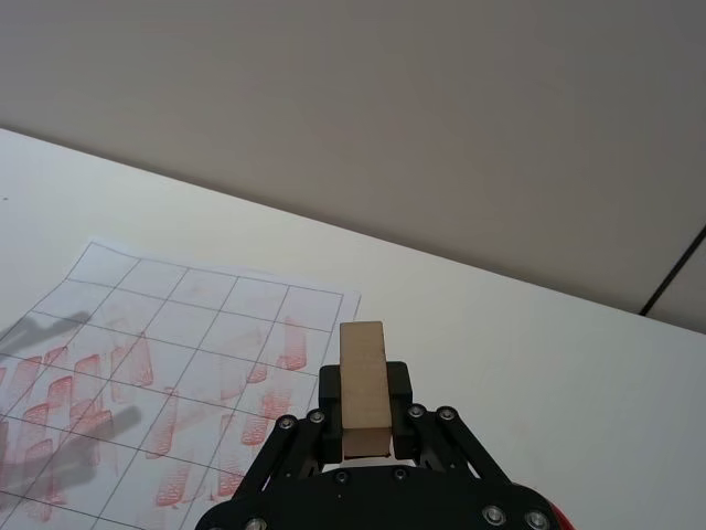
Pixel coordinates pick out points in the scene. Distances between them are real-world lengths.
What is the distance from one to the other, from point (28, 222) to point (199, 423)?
0.776 ft

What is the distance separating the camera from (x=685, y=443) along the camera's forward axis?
0.882 ft

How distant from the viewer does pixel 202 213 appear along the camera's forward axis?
368 mm

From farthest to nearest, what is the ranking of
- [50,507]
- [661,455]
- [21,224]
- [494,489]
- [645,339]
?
[21,224], [645,339], [661,455], [50,507], [494,489]

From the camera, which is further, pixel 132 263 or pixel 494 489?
pixel 132 263

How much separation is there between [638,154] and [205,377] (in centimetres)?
31.1

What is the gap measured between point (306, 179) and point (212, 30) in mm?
134

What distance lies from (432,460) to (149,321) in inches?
9.05

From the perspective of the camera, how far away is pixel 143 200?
0.37m

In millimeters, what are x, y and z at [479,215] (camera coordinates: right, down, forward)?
(97, -38, 338)

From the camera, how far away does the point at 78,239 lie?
0.34 metres

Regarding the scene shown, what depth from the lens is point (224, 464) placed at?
238 millimetres

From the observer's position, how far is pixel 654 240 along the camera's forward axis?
0.993 feet

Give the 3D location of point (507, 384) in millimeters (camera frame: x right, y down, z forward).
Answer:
(101, 79, 285)

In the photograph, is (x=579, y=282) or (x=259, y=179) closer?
(x=579, y=282)

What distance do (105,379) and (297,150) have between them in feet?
0.72

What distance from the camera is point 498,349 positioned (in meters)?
0.30

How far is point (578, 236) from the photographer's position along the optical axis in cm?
32.0

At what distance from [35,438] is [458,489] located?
24.8cm

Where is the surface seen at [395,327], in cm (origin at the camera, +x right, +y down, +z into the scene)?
(2.8, 4.4, 30.4)

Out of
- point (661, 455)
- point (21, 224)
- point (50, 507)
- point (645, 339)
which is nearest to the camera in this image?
point (50, 507)

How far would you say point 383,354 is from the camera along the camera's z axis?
0.535 ft

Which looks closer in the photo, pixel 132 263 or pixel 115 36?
pixel 132 263
